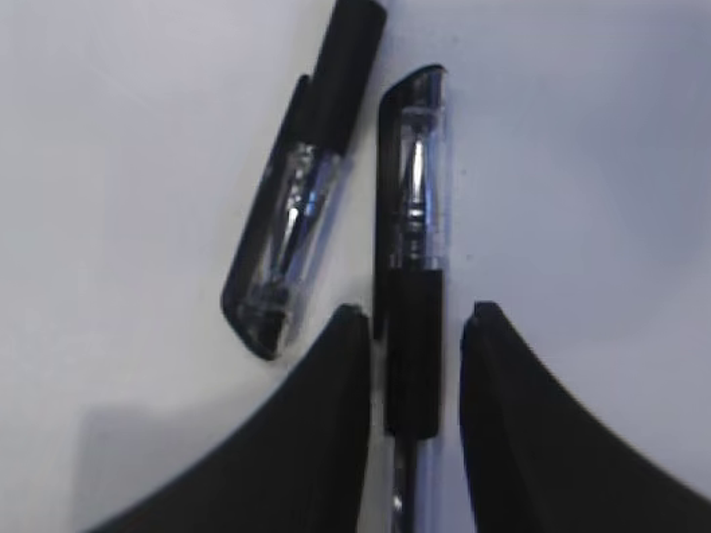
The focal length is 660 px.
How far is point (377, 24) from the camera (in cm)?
12.0
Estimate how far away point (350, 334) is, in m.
0.10
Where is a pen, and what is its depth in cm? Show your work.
Pixel: (411, 119)
Opposite edges: (376, 298), (443, 300)
Span in the image = sqrt((443 - 376)^2 + (300 - 298)^2) = 67 px
Real span ≈ 1.2 cm
Depth = focal length * real span / span in the image = 660 * 1.2 / 67 = 11.8 cm
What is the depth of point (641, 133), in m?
0.14
